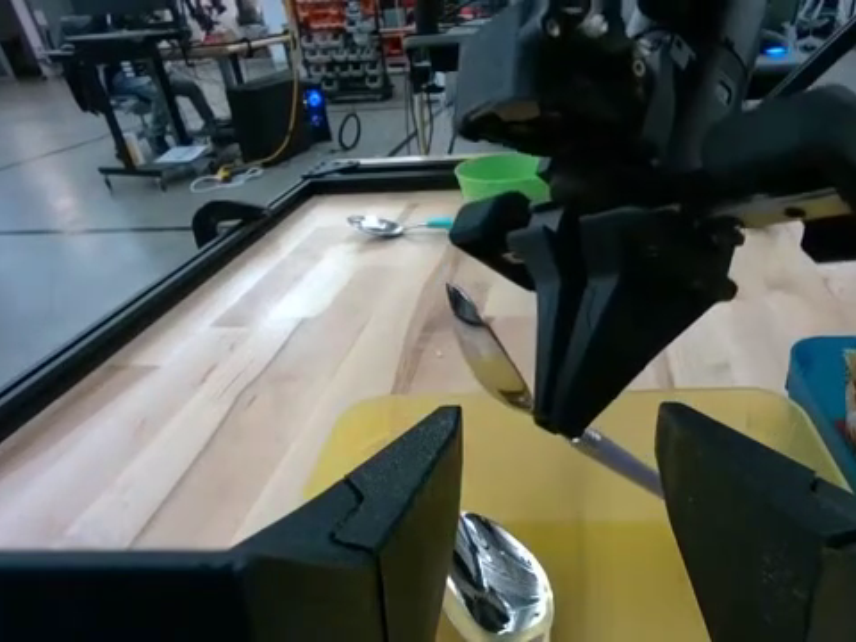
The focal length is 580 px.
**Operator question: how far should I jog the arm left/right and up/down to center on the yellow tray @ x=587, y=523?**
right 2.6cm, then down 12.2cm

**How much more must the gripper move forward for its fingers to be level with the yellow tray?**
12.4cm

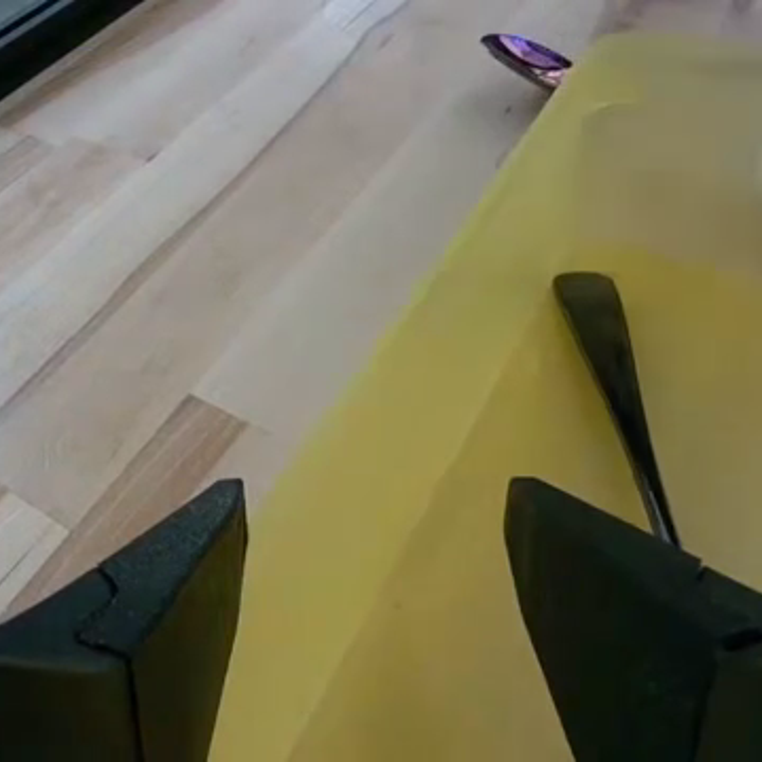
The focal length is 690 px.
**Operator question: how far should I jog the arm left/right and up/down to center on the black spoon @ x=585, y=288?**
right 7.6cm, then up 1.0cm

**How much more must the gripper move forward for its fingers to be level with the black spoon @ x=585, y=288?**
12.1cm

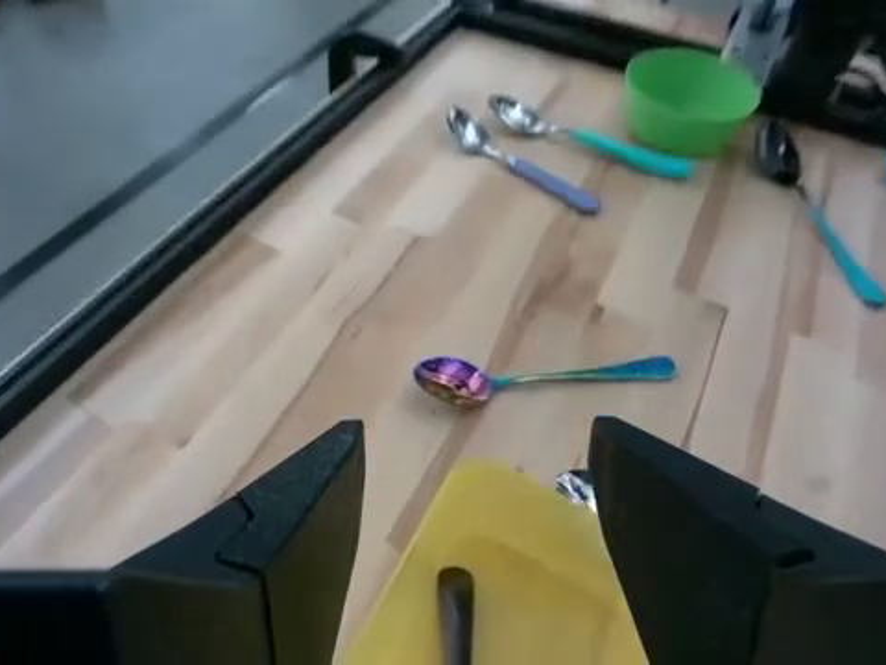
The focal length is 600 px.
**Operator question: how far should I jog the arm left/right and up/down to center on the yellow plate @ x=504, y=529?**
right 3.2cm, then down 15.6cm

**How much more must the gripper move forward for its fingers to be level with the yellow plate?**
17.7cm

